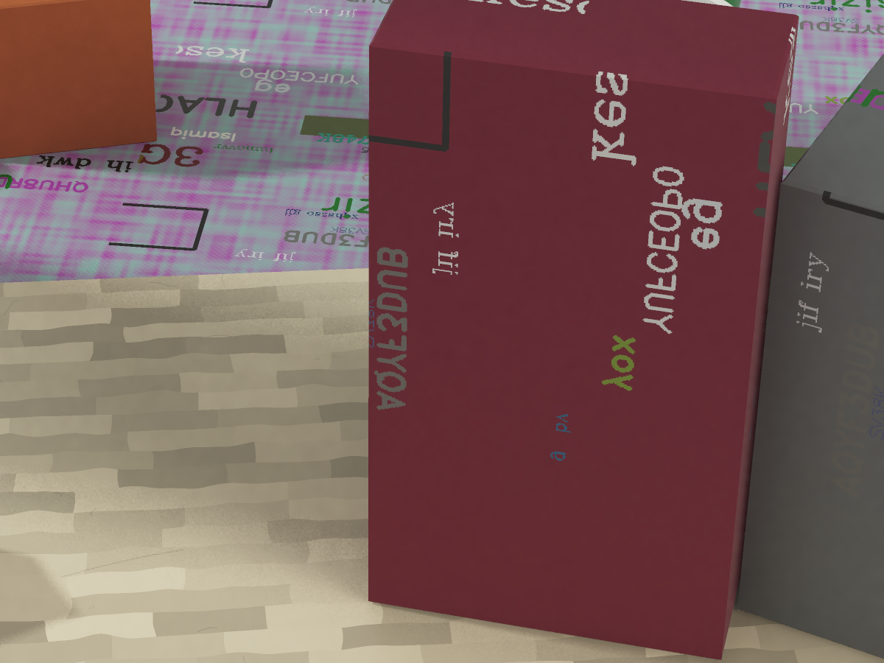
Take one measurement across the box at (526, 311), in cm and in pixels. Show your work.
True span ≈ 9.4 cm
Endpoints: (368, 296), (764, 336)
Span in pixels = √((764 - 368)² + (336 - 296)²) = 398 px
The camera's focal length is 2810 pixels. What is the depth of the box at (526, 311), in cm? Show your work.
Depth = focal length · true span / span in pixels = 2810 · 9.4 / 398 = 66.4 cm
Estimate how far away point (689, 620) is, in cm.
69.9
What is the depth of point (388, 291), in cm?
66.2
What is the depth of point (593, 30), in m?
0.631
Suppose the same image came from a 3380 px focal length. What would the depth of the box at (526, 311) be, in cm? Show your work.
Depth = focal length · true span / span in pixels = 3380 · 9.4 / 398 = 79.8 cm
